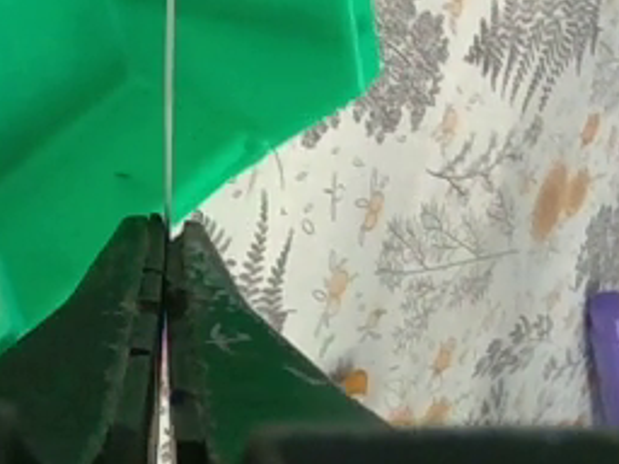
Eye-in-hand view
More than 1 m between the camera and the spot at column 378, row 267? No.
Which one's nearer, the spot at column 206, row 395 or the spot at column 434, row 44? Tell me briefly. Going with the spot at column 206, row 395.
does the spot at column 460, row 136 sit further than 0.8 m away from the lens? No.
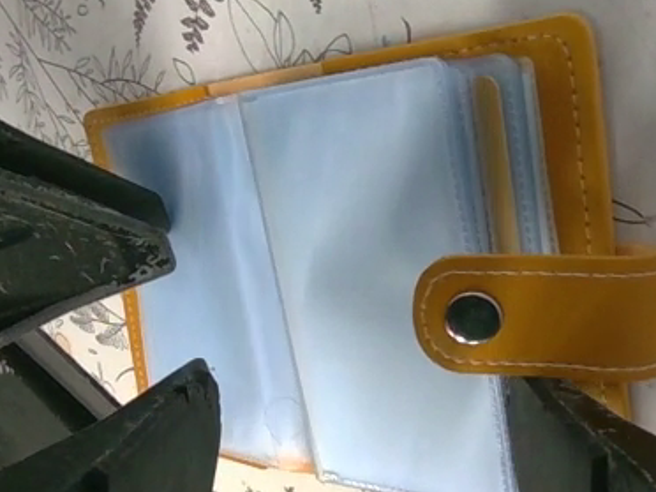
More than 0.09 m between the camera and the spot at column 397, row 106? Yes.
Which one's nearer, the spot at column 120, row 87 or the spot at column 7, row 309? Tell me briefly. Going with the spot at column 7, row 309.
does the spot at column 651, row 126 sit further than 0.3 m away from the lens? No.
